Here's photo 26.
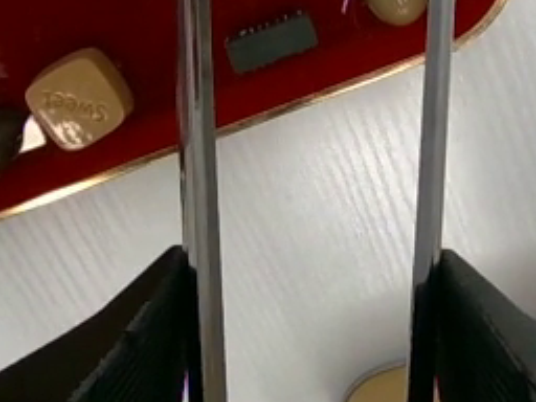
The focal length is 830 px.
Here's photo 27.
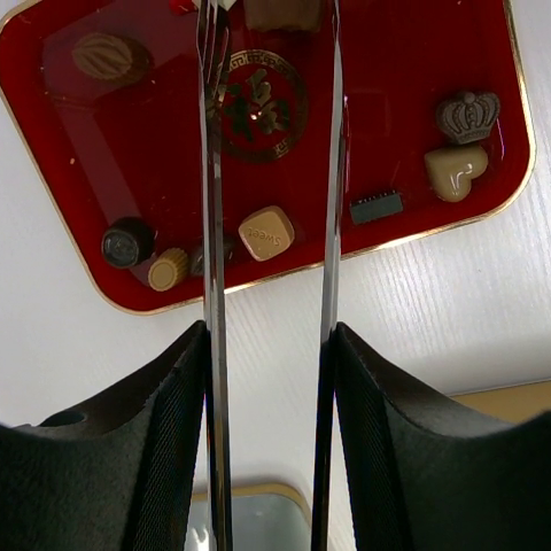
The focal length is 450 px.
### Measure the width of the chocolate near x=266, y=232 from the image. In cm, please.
2.7 centimetres.

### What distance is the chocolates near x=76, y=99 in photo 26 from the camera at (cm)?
23.8 centimetres.

